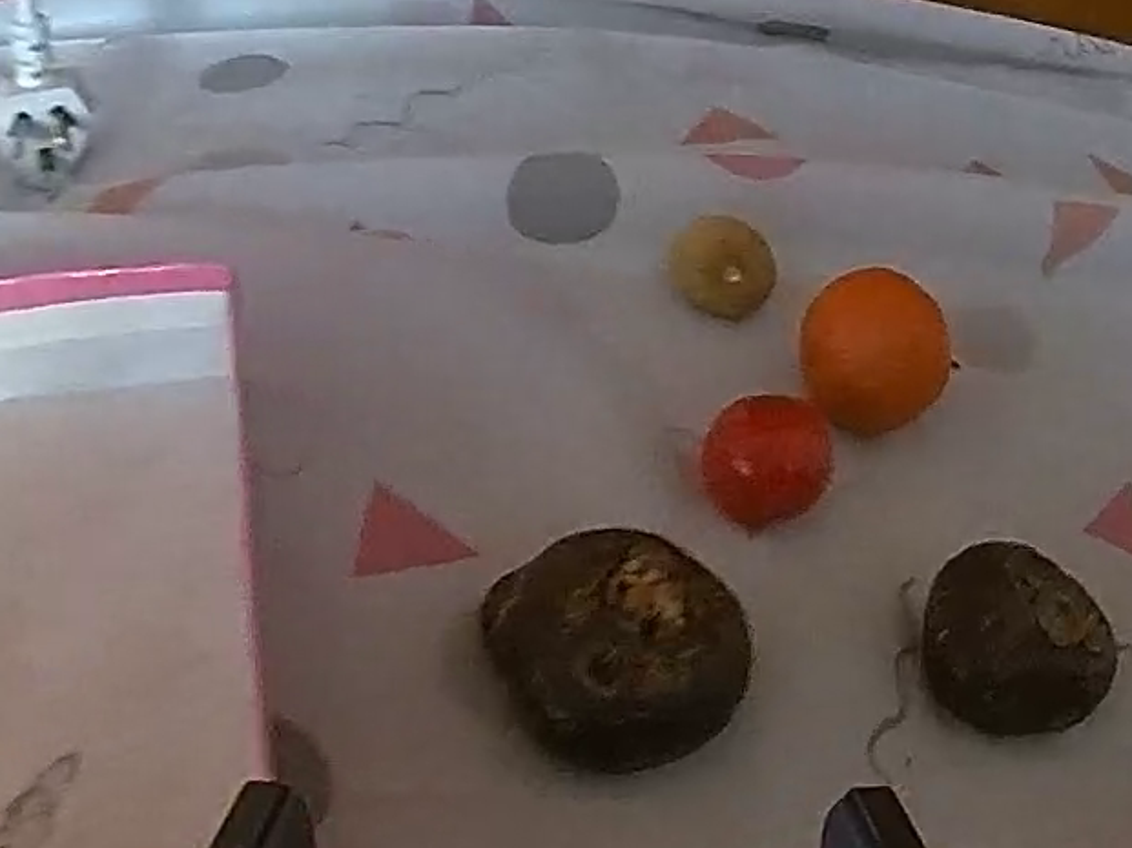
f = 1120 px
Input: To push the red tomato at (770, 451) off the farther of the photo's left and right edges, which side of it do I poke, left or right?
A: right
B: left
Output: A
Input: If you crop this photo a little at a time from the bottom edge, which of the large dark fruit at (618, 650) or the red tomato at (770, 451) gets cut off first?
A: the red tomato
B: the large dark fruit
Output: B
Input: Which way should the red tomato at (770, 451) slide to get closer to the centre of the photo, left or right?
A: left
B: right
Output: A
